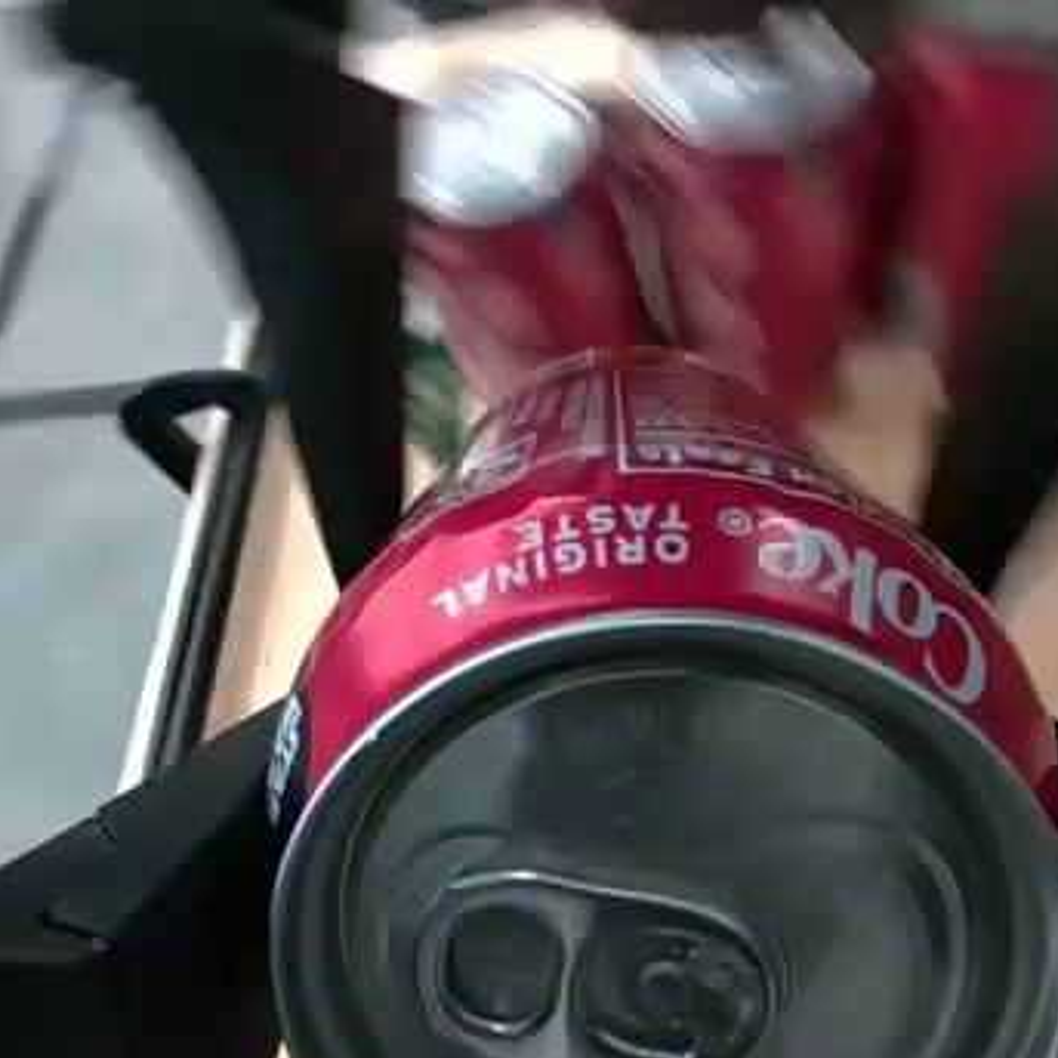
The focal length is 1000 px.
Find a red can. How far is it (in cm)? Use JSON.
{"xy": [754, 149], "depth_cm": 24.4}
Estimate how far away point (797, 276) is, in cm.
27.9
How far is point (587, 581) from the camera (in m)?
0.072
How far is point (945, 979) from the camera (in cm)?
7.3
